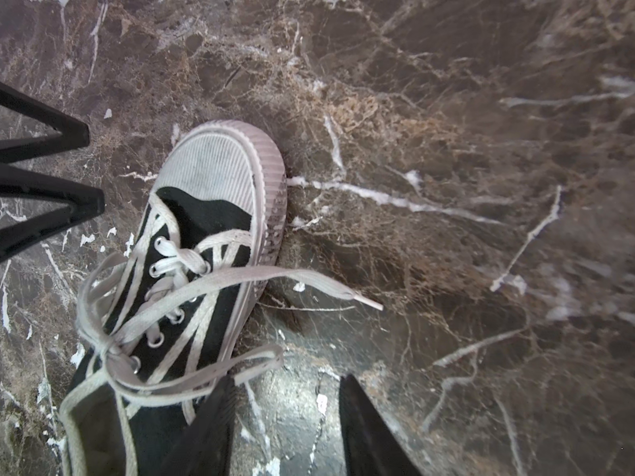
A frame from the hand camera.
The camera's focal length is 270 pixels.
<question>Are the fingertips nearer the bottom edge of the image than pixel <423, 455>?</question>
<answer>No.</answer>
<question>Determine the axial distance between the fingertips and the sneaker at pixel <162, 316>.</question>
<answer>Close to 4.9 cm.</answer>
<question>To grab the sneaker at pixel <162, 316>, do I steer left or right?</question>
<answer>Left, I think.</answer>
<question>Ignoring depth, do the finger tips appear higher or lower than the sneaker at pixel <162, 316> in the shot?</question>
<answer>The finger tips are lower in the shot.</answer>
